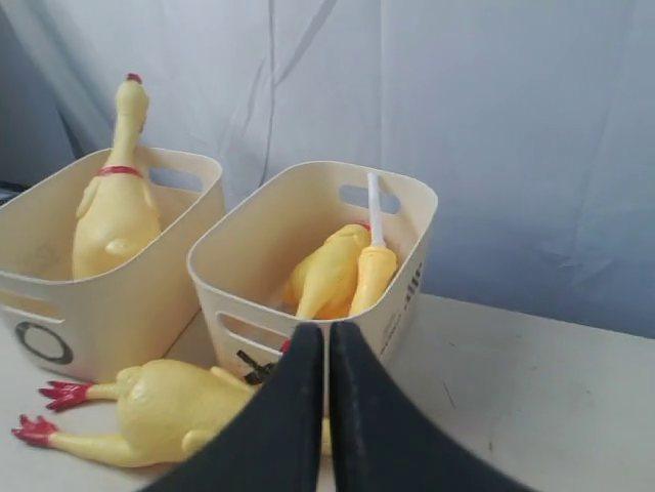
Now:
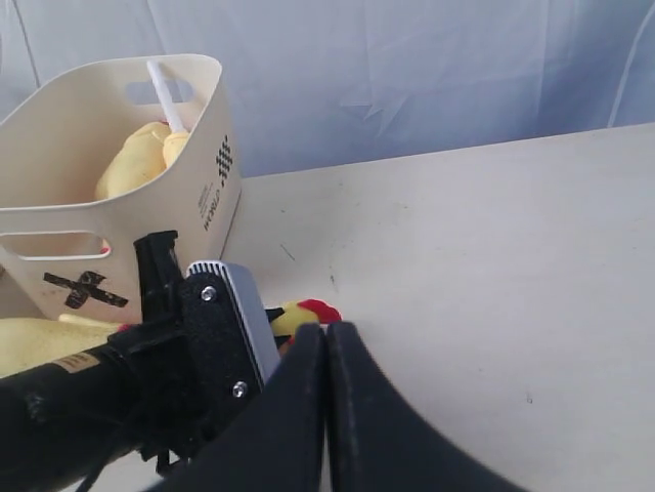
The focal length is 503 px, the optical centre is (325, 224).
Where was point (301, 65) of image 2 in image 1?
[507, 200]
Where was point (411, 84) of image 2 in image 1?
[622, 250]
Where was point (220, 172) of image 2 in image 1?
[406, 297]
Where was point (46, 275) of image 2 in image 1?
[240, 352]
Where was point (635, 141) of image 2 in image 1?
out of view
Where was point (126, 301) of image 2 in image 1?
hidden
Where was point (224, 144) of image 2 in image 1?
[417, 270]
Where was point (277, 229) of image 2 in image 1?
[442, 364]
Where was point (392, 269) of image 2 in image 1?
[559, 463]
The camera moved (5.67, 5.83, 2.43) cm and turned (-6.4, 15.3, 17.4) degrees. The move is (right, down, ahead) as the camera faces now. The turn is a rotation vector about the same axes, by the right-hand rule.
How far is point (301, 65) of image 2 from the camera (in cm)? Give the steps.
Match in image 1: (507, 200)
Lens distortion: small
Corrected for the turn = (507, 200) rotated by (6.4, -15.3, -17.4) degrees = (346, 115)
Parallax in y = 115 - 65 = 50 px
Pixels from centre = 115 - 224 = -109 px
Depth = (focal length × move down - pixels from centre × move ahead) / parallax = (503 × 5.83 - (-109) × 2.43) / 50 = (2932.49 - (-264.87)) / 50 = 3197.36 / 50 = 63.9 cm
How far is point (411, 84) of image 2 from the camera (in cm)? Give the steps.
Match in image 1: (622, 250)
Lens distortion: small
Corrected for the turn = (622, 250) rotated by (6.4, -15.3, -17.4) degrees = (453, 132)
Parallax in y = 132 - 84 = 48 px
Pixels from centre = 132 - 224 = -92 px
Depth = (focal length × move down - pixels from centre × move ahead) / parallax = (503 × 5.83 - (-92) × 2.43) / 48 = (2932.49 - (-223.56)) / 48 = 3156.05 / 48 = 65.8 cm
